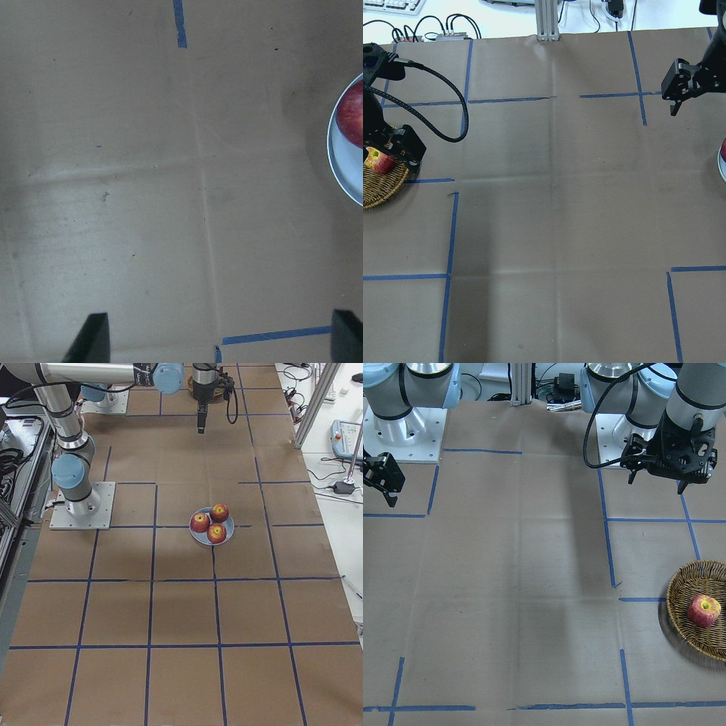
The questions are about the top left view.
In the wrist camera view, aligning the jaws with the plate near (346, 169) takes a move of 0.174 m to the right and 0.055 m up.
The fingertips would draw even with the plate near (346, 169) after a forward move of 0.284 m.
